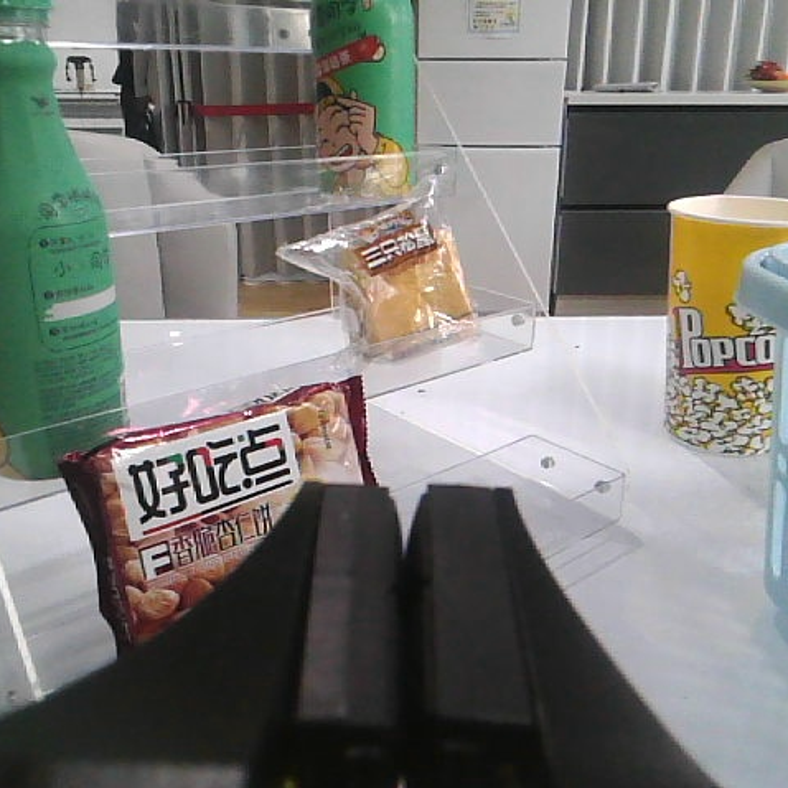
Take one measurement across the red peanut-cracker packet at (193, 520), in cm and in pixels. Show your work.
Real size ≈ 13.3 cm
Opposite edges: (93, 549), (371, 471)
Size in the image = √((371 − 93)² + (549 − 471)²) = 289 px
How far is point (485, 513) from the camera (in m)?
0.106
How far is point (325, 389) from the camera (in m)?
0.387
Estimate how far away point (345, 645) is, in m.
0.080
